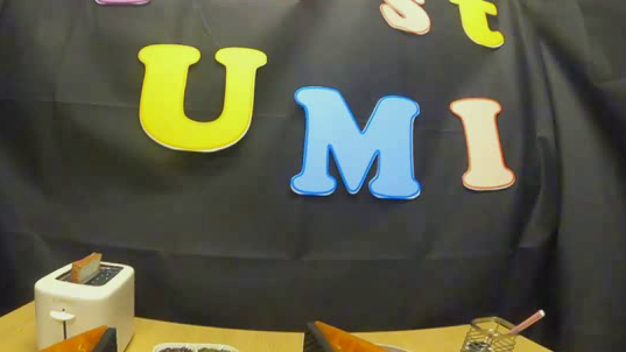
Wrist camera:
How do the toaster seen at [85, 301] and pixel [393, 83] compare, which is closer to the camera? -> The toaster seen at [85, 301]
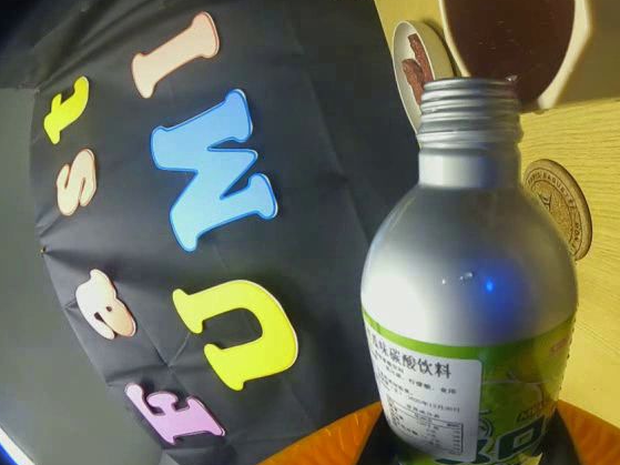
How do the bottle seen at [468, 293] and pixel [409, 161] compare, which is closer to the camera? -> The bottle seen at [468, 293]
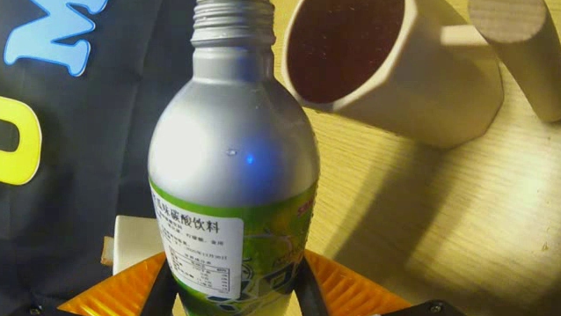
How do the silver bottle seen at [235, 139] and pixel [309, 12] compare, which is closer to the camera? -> The silver bottle seen at [235, 139]
